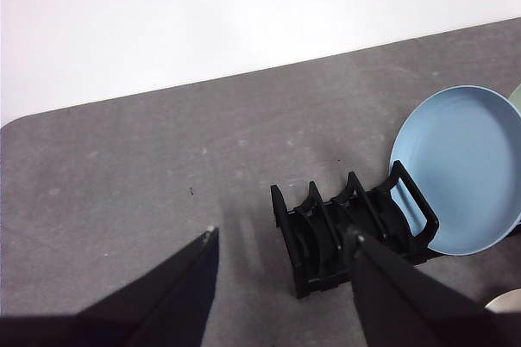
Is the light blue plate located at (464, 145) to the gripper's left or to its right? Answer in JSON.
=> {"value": "right"}
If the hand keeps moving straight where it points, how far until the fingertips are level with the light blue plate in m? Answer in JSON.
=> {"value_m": 0.362}
